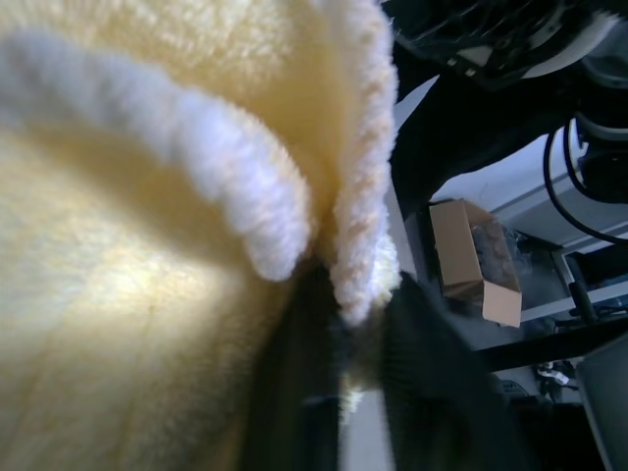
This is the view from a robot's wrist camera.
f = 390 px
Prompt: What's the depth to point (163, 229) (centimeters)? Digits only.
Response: 7.5

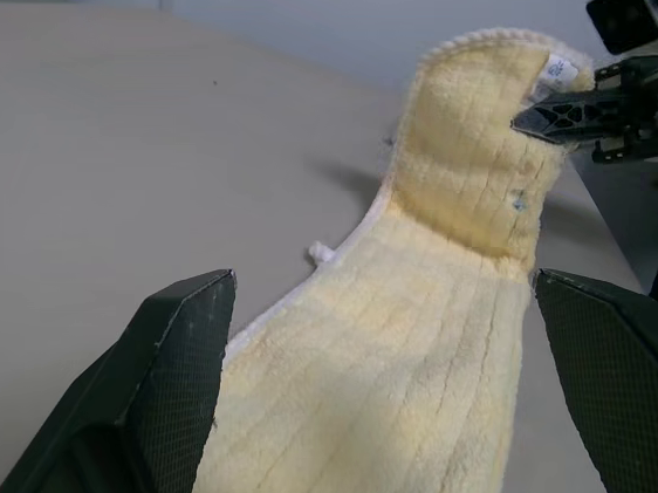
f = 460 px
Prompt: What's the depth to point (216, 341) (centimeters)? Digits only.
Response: 9.1

